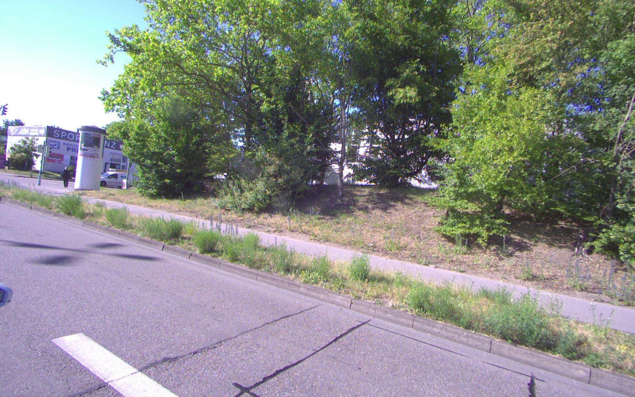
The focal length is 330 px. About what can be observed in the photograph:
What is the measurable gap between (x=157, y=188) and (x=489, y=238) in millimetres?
15381

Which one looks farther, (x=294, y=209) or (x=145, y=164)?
(x=145, y=164)

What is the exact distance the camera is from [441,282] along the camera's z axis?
7021 millimetres

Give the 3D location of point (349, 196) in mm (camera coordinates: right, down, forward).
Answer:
(1353, -451, 14441)

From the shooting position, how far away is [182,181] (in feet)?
56.6

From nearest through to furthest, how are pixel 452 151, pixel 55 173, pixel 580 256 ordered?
1. pixel 580 256
2. pixel 452 151
3. pixel 55 173

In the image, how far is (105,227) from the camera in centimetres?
940

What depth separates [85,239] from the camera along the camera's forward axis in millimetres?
8050

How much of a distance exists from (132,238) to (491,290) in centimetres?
846

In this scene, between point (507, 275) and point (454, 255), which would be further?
point (454, 255)

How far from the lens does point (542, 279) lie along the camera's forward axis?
307 inches

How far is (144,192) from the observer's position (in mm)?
17257

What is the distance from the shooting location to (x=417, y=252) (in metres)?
9.58

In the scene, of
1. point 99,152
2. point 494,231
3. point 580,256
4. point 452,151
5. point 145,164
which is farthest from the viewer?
point 99,152

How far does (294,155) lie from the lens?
638 inches

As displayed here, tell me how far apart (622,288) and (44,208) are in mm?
17384

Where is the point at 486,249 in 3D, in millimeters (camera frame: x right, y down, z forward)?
(4870, 1181, 9518)

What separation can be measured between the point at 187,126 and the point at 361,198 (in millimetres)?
11380

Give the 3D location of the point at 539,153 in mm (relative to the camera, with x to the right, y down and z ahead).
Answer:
(6054, -1442, 8974)

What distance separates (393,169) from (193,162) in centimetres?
1020

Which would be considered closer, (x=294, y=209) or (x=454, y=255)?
(x=454, y=255)

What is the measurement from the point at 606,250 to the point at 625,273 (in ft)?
2.67

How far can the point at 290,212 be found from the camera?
44.9 ft
